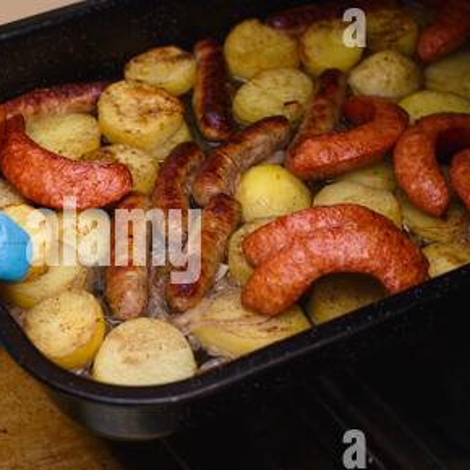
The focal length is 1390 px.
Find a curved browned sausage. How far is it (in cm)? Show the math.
Position in the image: (59, 174)
Endpoints: (0, 153), (123, 195)
Size in the image = √((123 − 0)² + (195 − 153)²) = 130 px
Real size ≈ 8.3 cm
Distance = focal length × real size ÷ size in the image = 1390 × 8.3 ÷ 130 = 88.7 cm
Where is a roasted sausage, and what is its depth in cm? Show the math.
Position in the image: (334, 258)
Endpoints: (245, 284), (417, 247)
Size in the image = √((417 − 245)² + (284 − 247)²) = 176 px
Real size ≈ 10.4 cm
Distance = focal length × real size ÷ size in the image = 1390 × 10.4 ÷ 176 = 82.1 cm
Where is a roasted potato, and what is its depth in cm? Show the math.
Position in the image: (242, 326)
Endpoints: (190, 328), (310, 324)
Size in the image = √((310 − 190)² + (328 − 324)²) = 120 px
Real size ≈ 7.3 cm
Distance = focal length × real size ÷ size in the image = 1390 × 7.3 ÷ 120 = 84.6 cm
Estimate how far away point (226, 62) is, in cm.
102.2
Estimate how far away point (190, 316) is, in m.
0.859
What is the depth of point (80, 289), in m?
0.881
